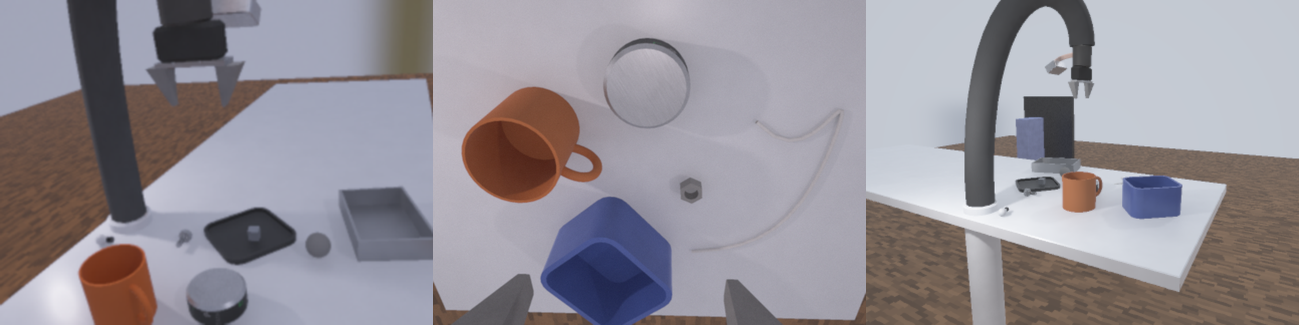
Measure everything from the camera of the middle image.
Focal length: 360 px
The camera is separated from the bin @ (606, 270) by 0.508 m.
Looking at the can @ (647, 83) and the point at (791, 189), the one further back is the point at (791, 189).
The distance between the lens and the nut @ (692, 196) is 0.436 m.
The mug @ (521, 151) sits 0.418 m from the camera.
